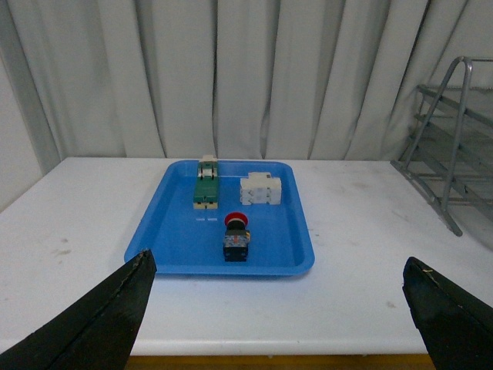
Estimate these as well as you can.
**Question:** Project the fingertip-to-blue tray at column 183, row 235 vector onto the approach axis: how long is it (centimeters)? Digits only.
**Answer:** 33.5

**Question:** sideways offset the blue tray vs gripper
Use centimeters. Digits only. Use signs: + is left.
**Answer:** 11.4

